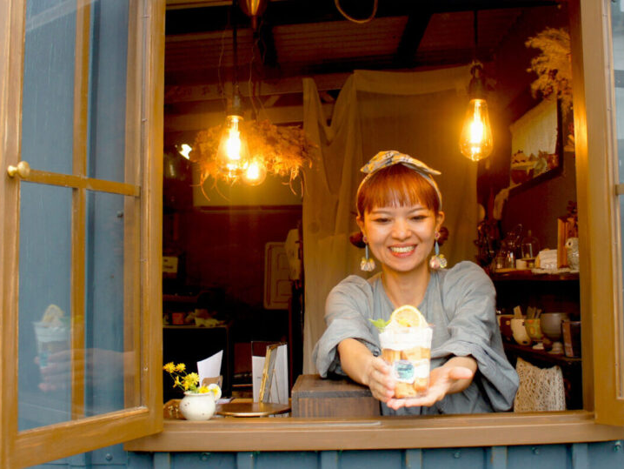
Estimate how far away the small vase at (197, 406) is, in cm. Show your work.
Endpoints: (179, 406), (216, 406)
Physical size ≈ 13.1 cm
Size in pixels = 216 - 179 = 37 px
Focal length ≈ 660 px
Depth = focal length * physical size / size in pixels = 660 * 13.1 / 37 = 233.7 cm
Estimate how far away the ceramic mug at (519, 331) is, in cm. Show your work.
Endpoints: (515, 317), (523, 345)
Physical size ≈ 18.2 cm
Size in pixels = sqrt((523 - 515)^2 + (345 - 317)^2) = 29 px
Depth = focal length * physical size / size in pixels = 660 * 18.2 / 29 = 414.2 cm
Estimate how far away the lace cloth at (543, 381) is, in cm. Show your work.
Endpoints: (519, 357), (519, 412)
Physical size ≈ 30.6 cm
Size in pixels = 412 - 357 = 55 px
Depth = focal length * physical size / size in pixels = 660 * 30.6 / 55 = 367.2 cm
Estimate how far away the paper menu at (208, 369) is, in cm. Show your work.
Endpoints: (220, 350), (220, 383)
Physical size ≈ 13.3 cm
Size in pixels = 383 - 350 = 33 px
Depth = focal length * physical size / size in pixels = 660 * 13.3 / 33 = 266.0 cm
